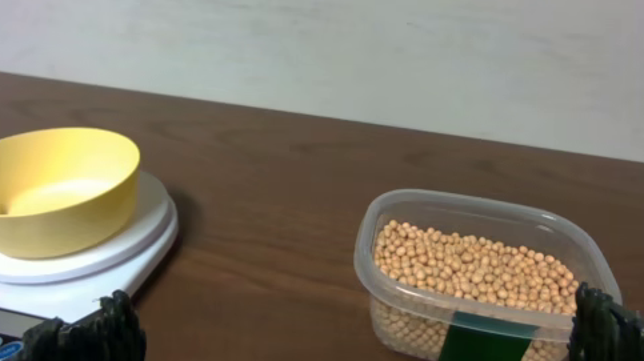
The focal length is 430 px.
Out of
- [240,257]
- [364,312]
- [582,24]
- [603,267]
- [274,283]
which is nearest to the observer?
[603,267]

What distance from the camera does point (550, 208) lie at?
449mm

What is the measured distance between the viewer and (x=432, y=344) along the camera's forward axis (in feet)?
0.873

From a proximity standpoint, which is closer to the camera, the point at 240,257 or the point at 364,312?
the point at 364,312

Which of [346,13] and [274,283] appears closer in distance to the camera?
[274,283]

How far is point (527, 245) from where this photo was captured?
12.52 inches

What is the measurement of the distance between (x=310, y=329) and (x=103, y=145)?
0.217m

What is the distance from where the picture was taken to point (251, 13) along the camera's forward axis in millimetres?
578

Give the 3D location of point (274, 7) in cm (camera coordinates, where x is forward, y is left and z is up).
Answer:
(56.8, 6.1, 22.5)

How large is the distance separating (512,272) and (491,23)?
35.7cm

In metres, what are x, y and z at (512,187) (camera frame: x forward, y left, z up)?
(0.485, -0.220, -0.008)

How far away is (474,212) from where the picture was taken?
12.69 inches

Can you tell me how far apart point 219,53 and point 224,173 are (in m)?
0.212

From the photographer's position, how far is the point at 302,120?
62.7 cm

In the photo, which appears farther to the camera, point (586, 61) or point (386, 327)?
point (586, 61)

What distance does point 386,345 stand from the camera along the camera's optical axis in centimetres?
29.4

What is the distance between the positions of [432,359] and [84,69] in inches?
25.33

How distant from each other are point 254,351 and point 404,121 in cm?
40.9

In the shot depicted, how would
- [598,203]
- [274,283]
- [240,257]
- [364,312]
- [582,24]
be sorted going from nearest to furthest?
[364,312] < [274,283] < [240,257] < [598,203] < [582,24]

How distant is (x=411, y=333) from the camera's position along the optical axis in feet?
0.876

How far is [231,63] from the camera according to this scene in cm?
61.7

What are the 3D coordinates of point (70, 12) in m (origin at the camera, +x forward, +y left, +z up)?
(0.627, 0.352, 0.235)

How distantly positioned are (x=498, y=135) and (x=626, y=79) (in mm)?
168
